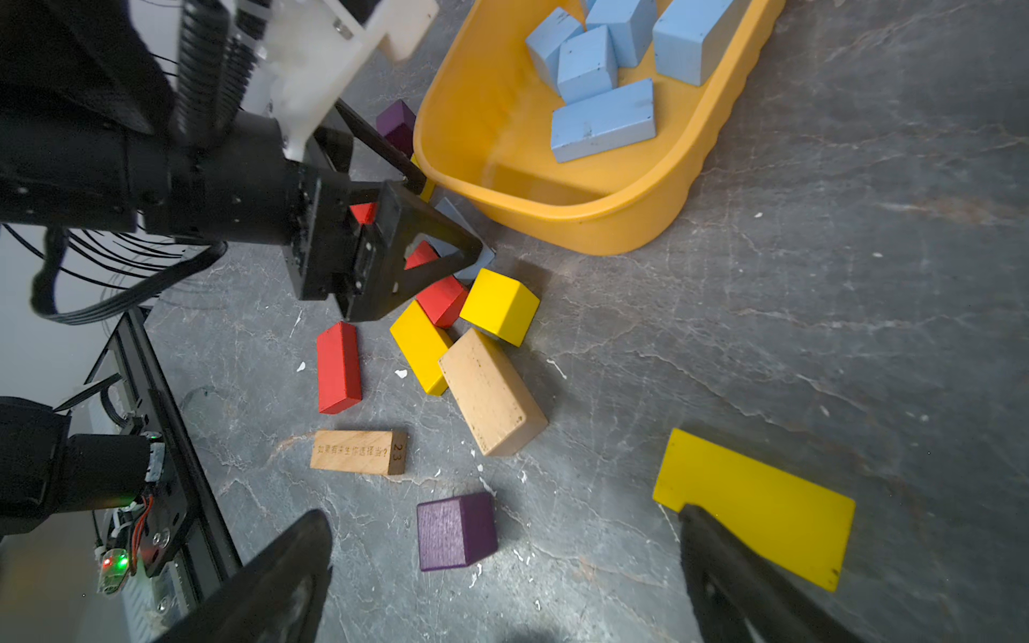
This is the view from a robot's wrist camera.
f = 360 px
Question: To push the yellow block located at [791, 518] away from the light-blue block located at [609, 121], should I put my hand on the left or right side of the yellow block located at [791, 518], as seen from the camera?
Answer: left

Question: To get the yellow block located at [791, 518] out of the picture by the longest sideways route, do I slide it right or left?
Answer: left

Question: If each object's y is its pixel distance from the top edge of the image, which is nearer zero, the light-blue block located at [609, 121] or the yellow block located at [791, 518]?
Answer: the light-blue block

